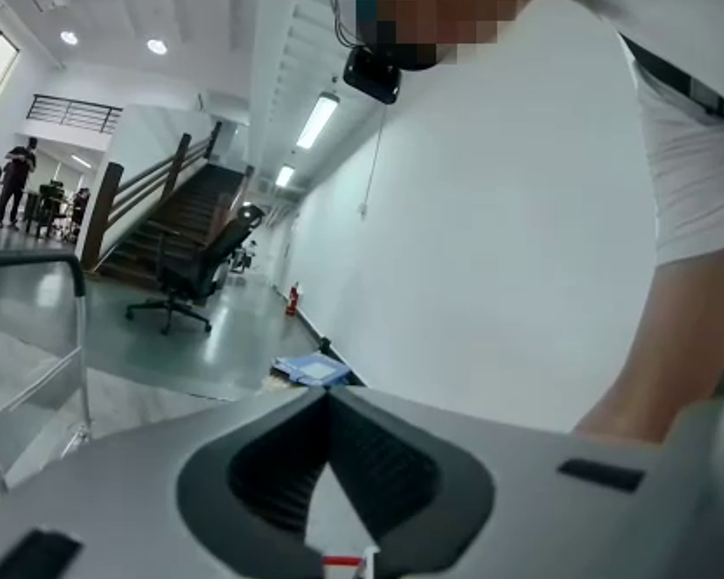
What distance separates the spot at pixel <332, 351> from the camera? In meters, please. Roughly is fine. Answer: It's 2.2 m away.
Is the spot at pixel <330, 307> nearer to the point the photo was taken from than the spot at pixel <365, 323>? Reply YES or NO. Answer: NO
Measure how much further back the spot at pixel <430, 203> is relative to the spot at pixel <550, 253>. In meters, please. Roughly is fine. Answer: Roughly 0.6 m farther from the camera.
What's nearer the camera in this picture, the spot at pixel <309, 358> or the spot at pixel <103, 414>? Answer: That's the spot at pixel <103, 414>.
Find the distance between the spot at pixel <550, 253> and the spot at pixel <365, 323>. In meters, please. Roughly is fine. Answer: Somewhere around 1.2 m.
Length of the straight line joining the spot at pixel <332, 351> and the spot at pixel <330, 307>? In meters, please. Roughly is fine. Answer: Estimated: 0.4 m.
